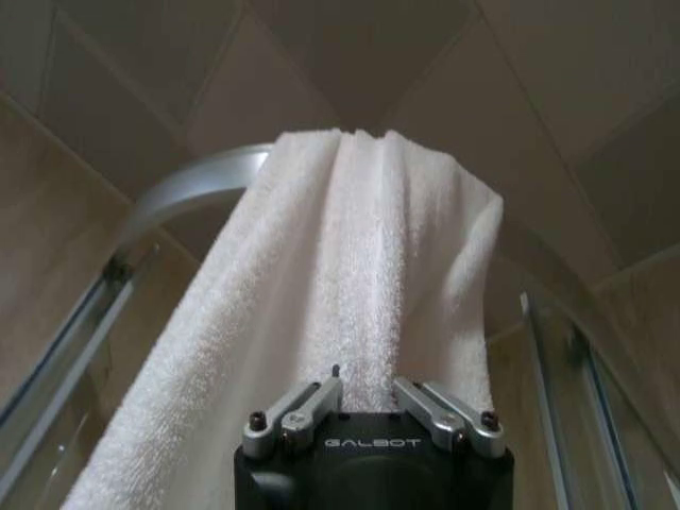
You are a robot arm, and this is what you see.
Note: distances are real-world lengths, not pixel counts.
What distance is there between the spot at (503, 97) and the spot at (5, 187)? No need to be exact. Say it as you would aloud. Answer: One hundred nine centimetres
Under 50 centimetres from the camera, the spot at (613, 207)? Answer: No
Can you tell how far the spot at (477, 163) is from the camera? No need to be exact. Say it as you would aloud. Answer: Seventy-two centimetres
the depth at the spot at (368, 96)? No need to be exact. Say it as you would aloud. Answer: Sixty-nine centimetres
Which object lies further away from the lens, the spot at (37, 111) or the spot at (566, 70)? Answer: The spot at (37, 111)
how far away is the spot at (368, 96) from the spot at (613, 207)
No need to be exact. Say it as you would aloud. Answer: Fifty-five centimetres
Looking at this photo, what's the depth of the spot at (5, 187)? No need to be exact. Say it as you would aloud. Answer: Seventy-nine centimetres
